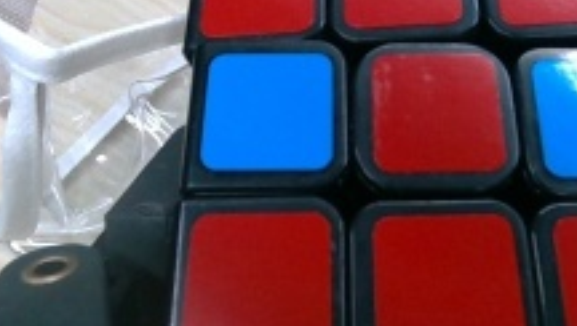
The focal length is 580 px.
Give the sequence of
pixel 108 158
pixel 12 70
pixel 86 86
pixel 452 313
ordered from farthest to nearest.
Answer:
1. pixel 86 86
2. pixel 108 158
3. pixel 12 70
4. pixel 452 313

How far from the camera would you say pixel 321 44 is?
8.0 centimetres

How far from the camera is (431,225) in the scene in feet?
0.224

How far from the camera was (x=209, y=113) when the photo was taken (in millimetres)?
79

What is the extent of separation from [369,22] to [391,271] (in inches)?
1.39

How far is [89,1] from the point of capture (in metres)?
0.407

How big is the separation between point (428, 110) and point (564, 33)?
23 millimetres

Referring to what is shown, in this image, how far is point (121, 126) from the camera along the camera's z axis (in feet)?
1.173

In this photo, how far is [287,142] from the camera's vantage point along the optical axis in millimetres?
76

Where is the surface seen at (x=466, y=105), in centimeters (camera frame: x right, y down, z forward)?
(2.3, -0.7, 7.3)

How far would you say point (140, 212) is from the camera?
0.077 m

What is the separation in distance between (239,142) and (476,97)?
1.24 inches

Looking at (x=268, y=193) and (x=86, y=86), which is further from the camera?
(x=86, y=86)

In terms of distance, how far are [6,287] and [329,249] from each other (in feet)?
0.116

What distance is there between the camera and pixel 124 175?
1.123 feet

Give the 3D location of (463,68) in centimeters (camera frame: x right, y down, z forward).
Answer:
(2.4, -1.3, 7.5)

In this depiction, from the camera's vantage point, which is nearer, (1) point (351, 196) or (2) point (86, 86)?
(1) point (351, 196)
